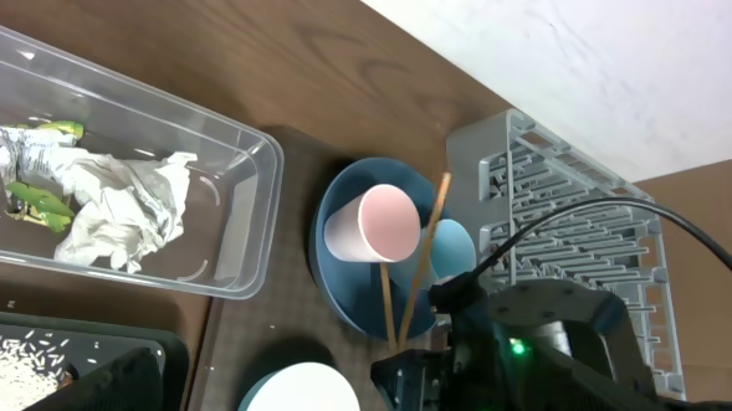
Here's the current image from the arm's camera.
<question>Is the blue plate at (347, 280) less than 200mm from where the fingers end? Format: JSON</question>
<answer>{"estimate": false}</answer>
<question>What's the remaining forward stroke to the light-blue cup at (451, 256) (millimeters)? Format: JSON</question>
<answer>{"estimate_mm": 320}</answer>
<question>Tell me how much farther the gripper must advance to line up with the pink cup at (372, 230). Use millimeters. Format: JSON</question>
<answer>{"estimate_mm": 265}</answer>
